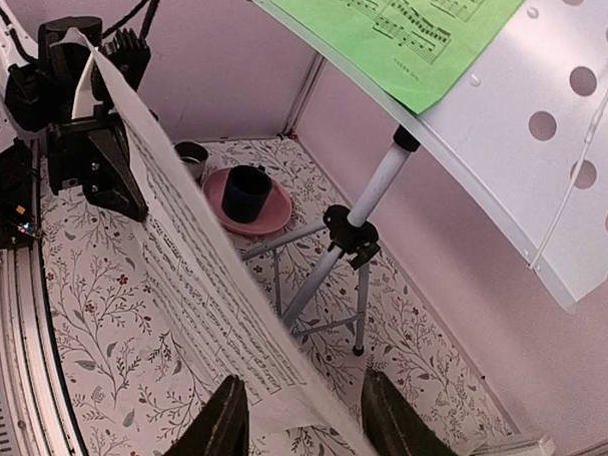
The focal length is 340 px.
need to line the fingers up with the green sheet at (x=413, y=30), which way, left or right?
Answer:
Right
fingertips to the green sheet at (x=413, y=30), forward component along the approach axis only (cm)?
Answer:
17.3 cm
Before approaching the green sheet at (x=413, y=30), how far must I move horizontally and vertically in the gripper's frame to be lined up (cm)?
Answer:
Right: 7.7 cm, up: 11.4 cm
